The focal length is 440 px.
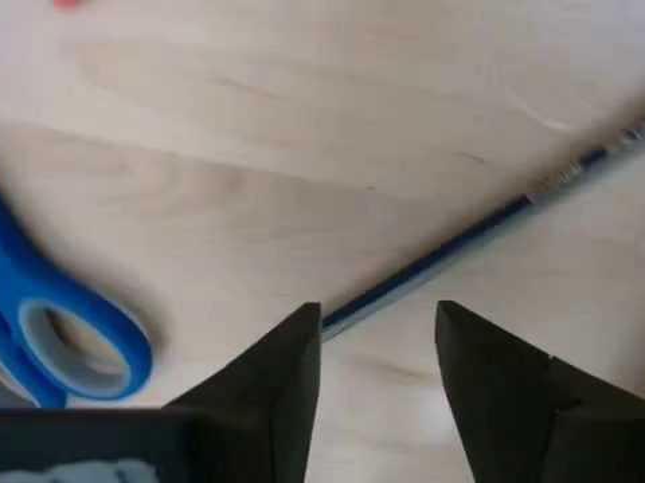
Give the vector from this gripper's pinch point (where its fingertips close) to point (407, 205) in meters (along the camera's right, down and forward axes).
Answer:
(0.010, -0.029, 0.011)

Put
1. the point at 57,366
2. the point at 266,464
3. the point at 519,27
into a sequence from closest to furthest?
the point at 266,464
the point at 519,27
the point at 57,366

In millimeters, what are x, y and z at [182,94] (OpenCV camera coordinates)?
(-35, -36, 109)

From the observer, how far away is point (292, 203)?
0.400ft

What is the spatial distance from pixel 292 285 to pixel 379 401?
0.060m

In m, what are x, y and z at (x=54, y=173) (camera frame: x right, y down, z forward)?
(-0.075, -0.019, 0.123)

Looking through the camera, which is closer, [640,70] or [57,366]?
[640,70]

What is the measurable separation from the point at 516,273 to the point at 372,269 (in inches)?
1.67

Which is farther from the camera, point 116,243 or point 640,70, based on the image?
point 116,243

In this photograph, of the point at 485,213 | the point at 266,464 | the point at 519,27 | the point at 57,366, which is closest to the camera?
the point at 266,464

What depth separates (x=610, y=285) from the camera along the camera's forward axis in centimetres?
12.6

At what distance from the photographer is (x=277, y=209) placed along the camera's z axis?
123mm

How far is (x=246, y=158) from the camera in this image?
116 mm

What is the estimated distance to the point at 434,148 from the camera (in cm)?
11.0

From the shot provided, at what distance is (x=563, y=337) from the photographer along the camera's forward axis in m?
0.138

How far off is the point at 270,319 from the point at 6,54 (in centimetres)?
10.0

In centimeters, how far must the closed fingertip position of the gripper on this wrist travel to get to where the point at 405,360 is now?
4.8

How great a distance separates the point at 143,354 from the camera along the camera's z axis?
142mm

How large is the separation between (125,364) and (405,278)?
10.1 cm

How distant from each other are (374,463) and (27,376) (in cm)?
13.4

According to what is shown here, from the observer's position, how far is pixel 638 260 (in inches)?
4.78

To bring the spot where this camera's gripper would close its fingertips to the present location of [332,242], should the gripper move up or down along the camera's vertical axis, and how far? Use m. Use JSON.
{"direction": "up", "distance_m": 0.019}

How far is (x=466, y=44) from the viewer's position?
0.098 metres

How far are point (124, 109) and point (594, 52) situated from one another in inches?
4.47

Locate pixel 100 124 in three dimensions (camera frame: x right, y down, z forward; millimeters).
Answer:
(-58, -31, 115)

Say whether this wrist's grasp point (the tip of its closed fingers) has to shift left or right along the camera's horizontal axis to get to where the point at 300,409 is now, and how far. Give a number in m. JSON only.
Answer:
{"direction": "left", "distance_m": 0.018}

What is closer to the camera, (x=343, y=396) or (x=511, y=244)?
(x=511, y=244)
